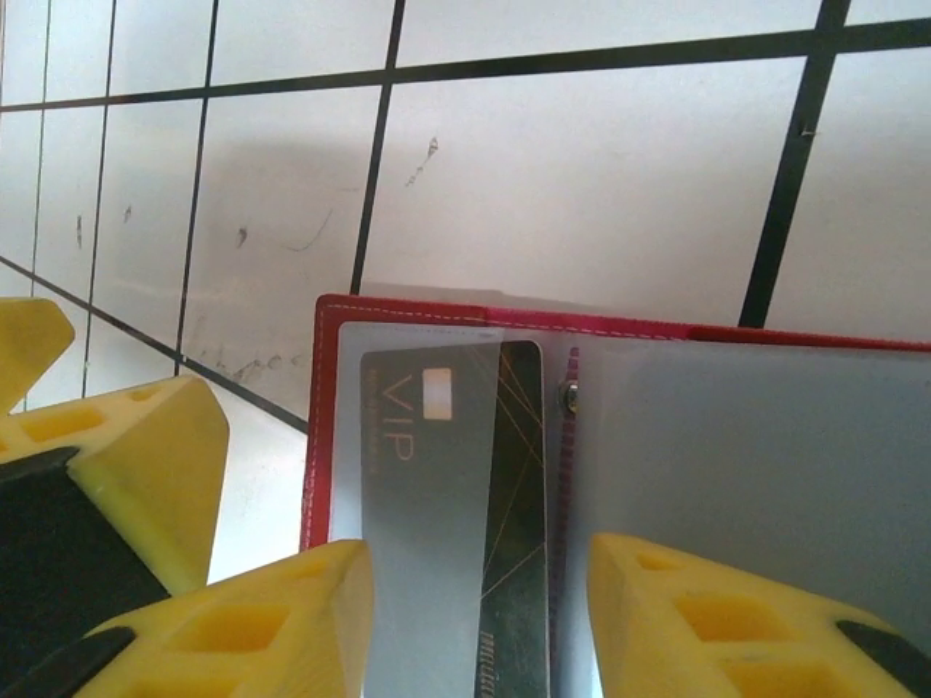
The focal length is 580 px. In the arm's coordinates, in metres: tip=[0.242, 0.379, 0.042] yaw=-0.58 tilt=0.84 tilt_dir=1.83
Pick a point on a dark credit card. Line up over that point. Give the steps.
Dark credit card: pixel (438, 508)
Going straight down, the gripper lands at: (554, 537)
Error right in the image ≈ -0.028 m
Error up in the image ≈ 0.003 m
Image right, in the arm's axes = (cos(yaw), sin(yaw)) = (cos(-0.58), sin(-0.58)) = (0.836, -0.548)
Image up, in the arm's axes = (-sin(yaw), cos(yaw)) = (0.548, 0.836)
Move = error right × image right + error up × image up = -0.028 × (0.836, -0.548) + 0.003 × (0.548, 0.836) = (-0.022, 0.018) m
Goal = tip + move = (0.242, 0.379) + (-0.022, 0.018) = (0.220, 0.397) m
Length of the move = √((-0.022)² + 0.018²) = 0.028 m
Lined up before moving (within 0.02 m)? 0.028 ≥ 0.02, so no
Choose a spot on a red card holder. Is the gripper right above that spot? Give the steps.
Red card holder: pixel (316, 438)
Going straight down, the gripper lands at: (554, 537)
Error right in the image ≈ -0.074 m
Error up in the image ≈ 0.016 m
Image right, in the arm's axes = (cos(yaw), sin(yaw)) = (cos(-0.58), sin(-0.58)) = (0.836, -0.548)
Image up, in the arm's axes = (-sin(yaw), cos(yaw)) = (0.548, 0.836)
Move = error right × image right + error up × image up = -0.074 × (0.836, -0.548) + 0.016 × (0.548, 0.836) = (-0.053, 0.054) m
Goal = tip + move = (0.242, 0.379) + (-0.053, 0.054) = (0.189, 0.433) m
Length of the move = √((-0.053)² + 0.054²) = 0.076 m
Lined up (within 0.02 m)? 0.076 ≥ 0.02, so no
